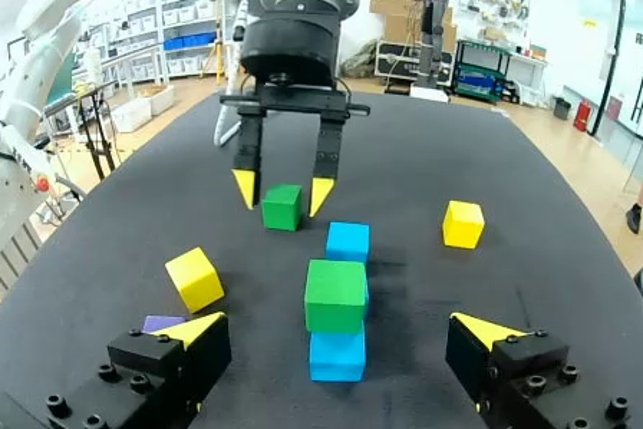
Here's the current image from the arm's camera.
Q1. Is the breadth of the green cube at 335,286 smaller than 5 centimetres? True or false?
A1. true

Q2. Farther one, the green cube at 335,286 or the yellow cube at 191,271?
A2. The yellow cube, by depth.

